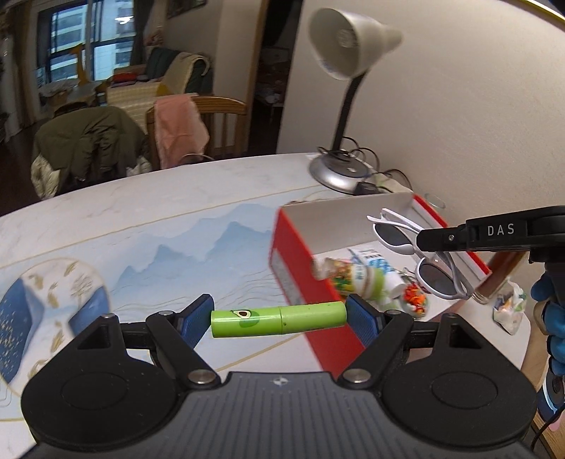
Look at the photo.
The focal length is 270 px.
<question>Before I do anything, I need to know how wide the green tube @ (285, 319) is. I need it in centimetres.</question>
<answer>Approx. 1.5 cm.</answer>
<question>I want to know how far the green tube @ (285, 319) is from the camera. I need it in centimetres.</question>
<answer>Approx. 13.8 cm.</answer>
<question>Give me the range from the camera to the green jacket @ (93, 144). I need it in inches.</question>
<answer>Approx. 36.8 in.</answer>
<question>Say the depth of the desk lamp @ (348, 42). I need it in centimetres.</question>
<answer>Approx. 37.2 cm.</answer>
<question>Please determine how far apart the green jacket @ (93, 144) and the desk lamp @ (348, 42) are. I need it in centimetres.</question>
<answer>Approx. 112.8 cm.</answer>
